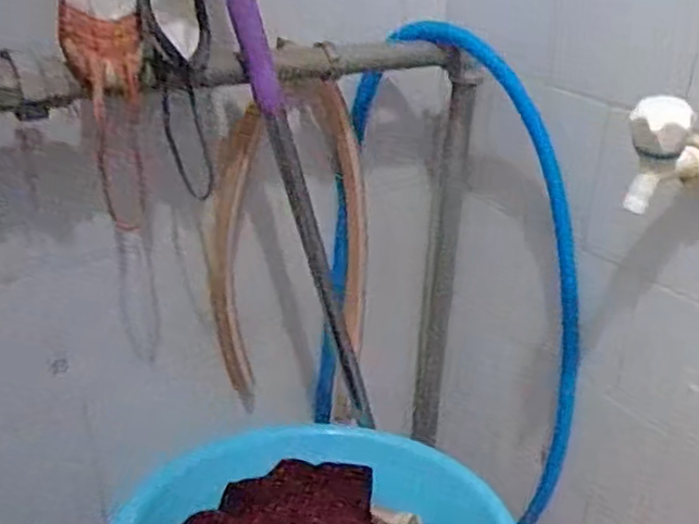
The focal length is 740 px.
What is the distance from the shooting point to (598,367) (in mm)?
747

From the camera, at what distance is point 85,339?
0.721 metres

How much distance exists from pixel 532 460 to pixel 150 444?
1.455 ft

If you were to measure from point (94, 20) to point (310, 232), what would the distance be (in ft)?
0.853

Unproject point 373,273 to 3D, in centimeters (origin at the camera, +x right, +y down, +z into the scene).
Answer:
(3.2, 1.5, 84.1)

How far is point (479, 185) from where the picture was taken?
2.684ft

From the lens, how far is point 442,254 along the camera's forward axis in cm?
87.2

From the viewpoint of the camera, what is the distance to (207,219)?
2.321 ft

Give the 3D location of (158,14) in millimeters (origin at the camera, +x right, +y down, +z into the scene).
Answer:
(-128, -171, 557)

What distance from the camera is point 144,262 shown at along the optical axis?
69.8cm

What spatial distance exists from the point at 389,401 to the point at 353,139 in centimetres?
33.3

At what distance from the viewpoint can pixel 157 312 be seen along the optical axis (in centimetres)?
74.8

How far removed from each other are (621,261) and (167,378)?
1.578 ft

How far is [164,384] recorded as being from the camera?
810 mm

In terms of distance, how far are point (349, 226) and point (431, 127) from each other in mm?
146

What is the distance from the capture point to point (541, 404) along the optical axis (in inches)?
33.98

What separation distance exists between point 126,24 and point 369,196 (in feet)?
1.068

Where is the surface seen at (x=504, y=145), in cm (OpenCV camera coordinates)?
(17.1, -12.5, 79.0)
